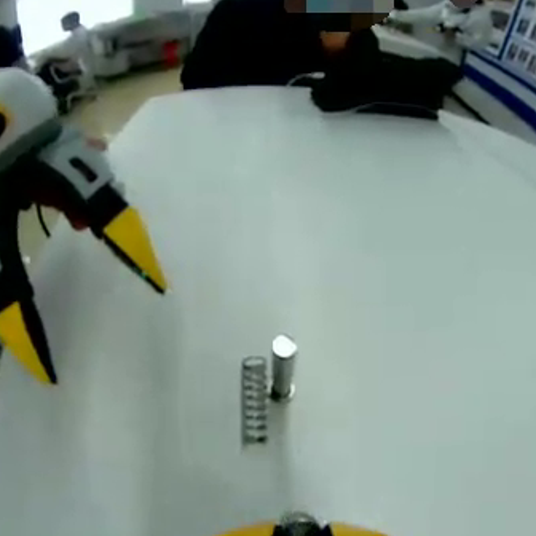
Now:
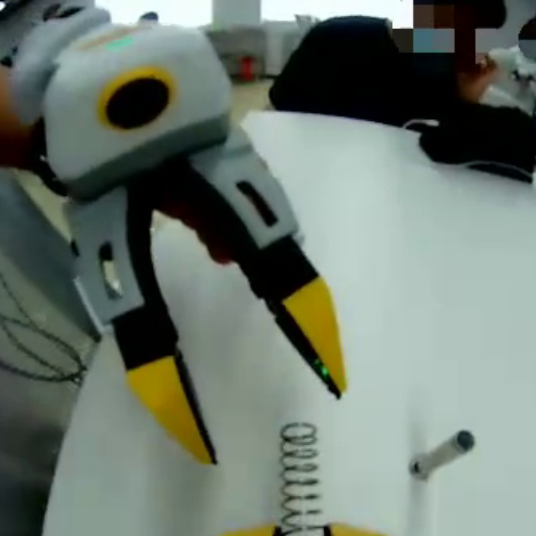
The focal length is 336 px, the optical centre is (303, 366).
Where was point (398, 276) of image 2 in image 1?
[264, 218]
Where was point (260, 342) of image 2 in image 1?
[129, 299]
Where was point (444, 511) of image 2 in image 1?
[309, 436]
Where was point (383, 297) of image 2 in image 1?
[246, 239]
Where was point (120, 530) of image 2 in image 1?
[26, 484]
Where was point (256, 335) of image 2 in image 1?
[125, 294]
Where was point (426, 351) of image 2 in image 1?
[287, 282]
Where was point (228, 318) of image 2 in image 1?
[104, 283]
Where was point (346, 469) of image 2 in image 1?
[203, 401]
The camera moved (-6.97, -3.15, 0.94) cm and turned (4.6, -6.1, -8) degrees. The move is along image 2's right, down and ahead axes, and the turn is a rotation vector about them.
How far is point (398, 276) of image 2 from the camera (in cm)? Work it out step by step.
Same point in image 1: (264, 218)
Lens distortion: too large to triangulate
Depth by eye ≈ 27.6 cm
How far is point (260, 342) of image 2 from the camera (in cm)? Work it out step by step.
Same point in image 1: (129, 299)
Lens distortion: too large to triangulate
Depth by eye ≈ 23.4 cm
